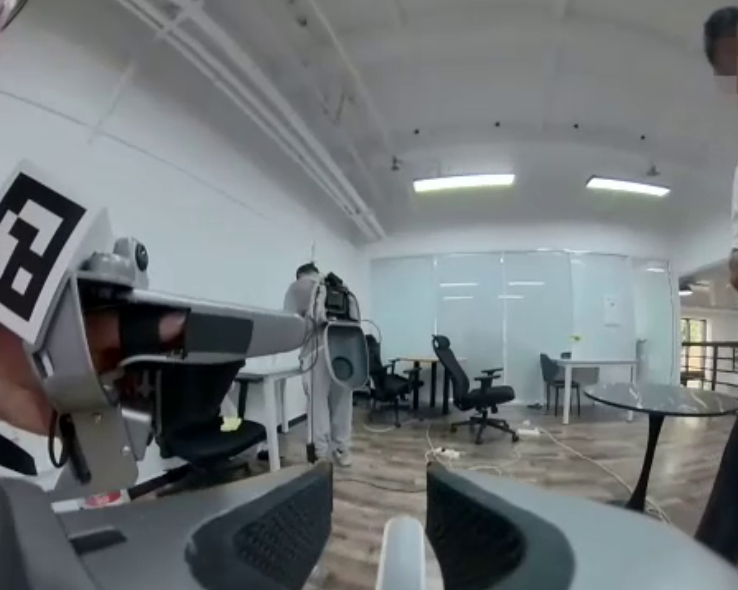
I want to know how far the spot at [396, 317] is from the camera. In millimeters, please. 3940 millimeters
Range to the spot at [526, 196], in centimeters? 361.5 centimeters
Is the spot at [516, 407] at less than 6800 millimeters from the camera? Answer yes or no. Yes
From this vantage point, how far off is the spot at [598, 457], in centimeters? 126.1 centimeters
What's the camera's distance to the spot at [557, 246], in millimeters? 3337 millimeters
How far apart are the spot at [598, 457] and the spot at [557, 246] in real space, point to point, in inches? 122.7 inches
